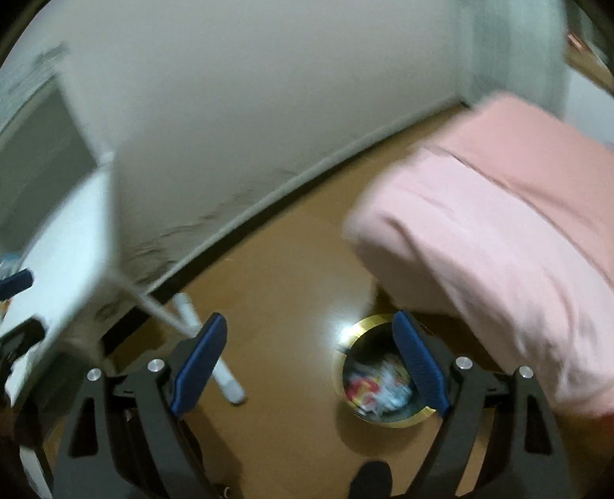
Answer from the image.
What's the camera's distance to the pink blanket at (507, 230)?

~14.8 inches.

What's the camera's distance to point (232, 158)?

~32.7 inches.

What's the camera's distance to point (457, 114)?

~70.7 inches.

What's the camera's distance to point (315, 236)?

~40.5 inches.

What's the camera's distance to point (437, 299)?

~15.3 inches.

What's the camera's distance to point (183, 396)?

~2.5 inches.

